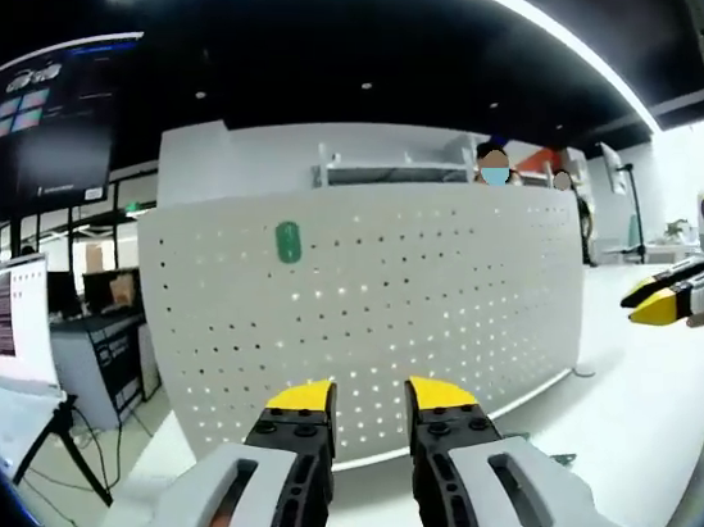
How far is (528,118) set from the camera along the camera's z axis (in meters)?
2.750

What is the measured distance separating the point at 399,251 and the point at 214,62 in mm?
2421

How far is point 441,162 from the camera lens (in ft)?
10.288

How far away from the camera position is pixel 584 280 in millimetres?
1091

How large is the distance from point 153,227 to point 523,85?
344.1 centimetres

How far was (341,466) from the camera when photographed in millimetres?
305

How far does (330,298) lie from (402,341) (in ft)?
0.338

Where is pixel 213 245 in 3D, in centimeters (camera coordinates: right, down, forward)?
(-15.3, -1.9, 27.3)

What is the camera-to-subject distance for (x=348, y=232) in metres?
0.302

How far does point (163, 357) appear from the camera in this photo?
0.852 ft

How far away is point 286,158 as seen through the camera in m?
2.718

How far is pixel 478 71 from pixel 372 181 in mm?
1661

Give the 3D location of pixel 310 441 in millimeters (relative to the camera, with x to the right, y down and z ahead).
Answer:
(-12, 50, 65)

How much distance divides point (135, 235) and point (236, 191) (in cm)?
176.5

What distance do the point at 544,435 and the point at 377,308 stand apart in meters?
0.324

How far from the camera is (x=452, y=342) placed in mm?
332

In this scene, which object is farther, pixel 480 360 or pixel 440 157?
pixel 440 157

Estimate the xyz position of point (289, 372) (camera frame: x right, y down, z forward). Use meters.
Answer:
(-0.073, 0.125, 0.291)

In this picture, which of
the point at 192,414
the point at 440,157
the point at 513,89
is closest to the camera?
the point at 192,414

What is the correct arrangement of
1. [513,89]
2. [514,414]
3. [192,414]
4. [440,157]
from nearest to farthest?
[192,414]
[514,414]
[513,89]
[440,157]

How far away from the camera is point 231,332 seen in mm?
278

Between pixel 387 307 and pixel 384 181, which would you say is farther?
pixel 384 181

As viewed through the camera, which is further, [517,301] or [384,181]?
[384,181]
